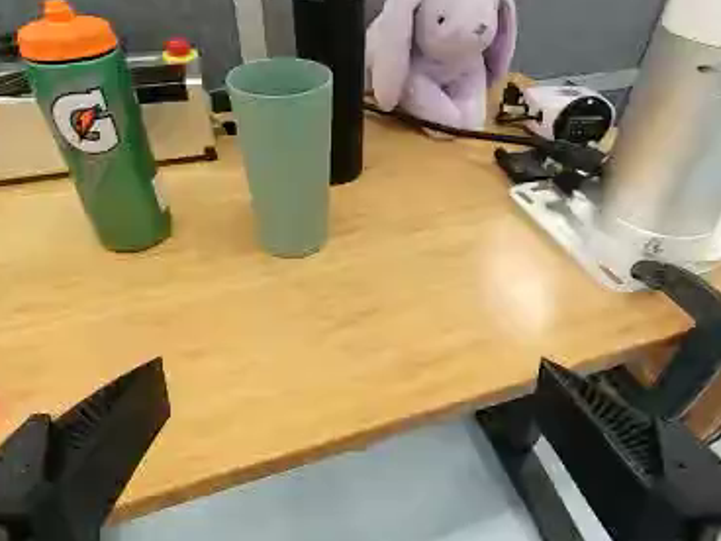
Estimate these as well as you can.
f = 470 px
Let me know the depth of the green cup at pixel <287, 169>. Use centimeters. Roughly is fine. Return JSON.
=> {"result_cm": 39}
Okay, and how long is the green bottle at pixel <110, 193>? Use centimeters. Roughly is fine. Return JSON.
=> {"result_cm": 22}
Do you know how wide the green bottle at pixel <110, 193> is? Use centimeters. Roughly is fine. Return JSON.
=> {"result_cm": 7}
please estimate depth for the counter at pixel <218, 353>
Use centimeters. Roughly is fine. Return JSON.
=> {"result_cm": 37}
